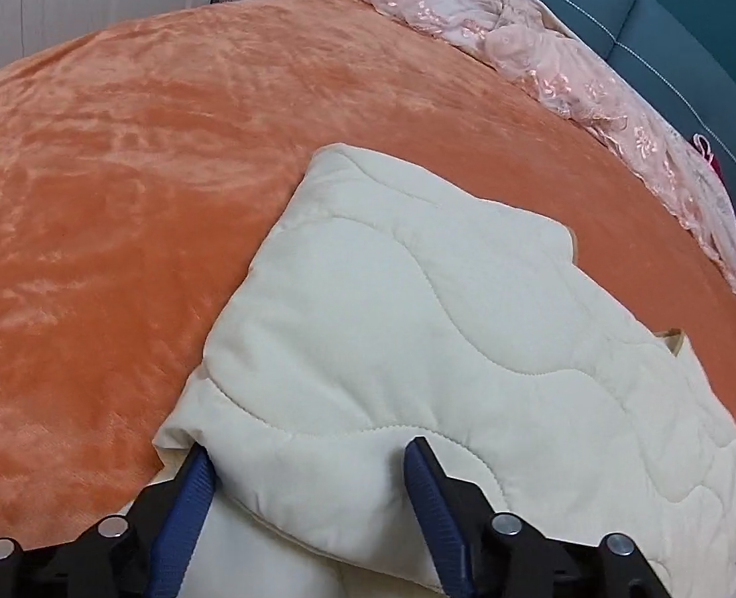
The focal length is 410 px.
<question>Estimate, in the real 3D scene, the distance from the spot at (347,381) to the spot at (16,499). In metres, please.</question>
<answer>about 0.124 metres</answer>
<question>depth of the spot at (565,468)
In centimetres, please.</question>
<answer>about 13.8 centimetres</answer>
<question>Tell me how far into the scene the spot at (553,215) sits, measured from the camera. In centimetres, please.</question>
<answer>about 39.8 centimetres</answer>
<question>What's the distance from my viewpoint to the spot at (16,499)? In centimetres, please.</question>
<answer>about 8.8 centimetres</answer>
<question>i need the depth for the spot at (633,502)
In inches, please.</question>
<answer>about 5.6 inches</answer>
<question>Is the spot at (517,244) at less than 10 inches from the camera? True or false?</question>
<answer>true</answer>
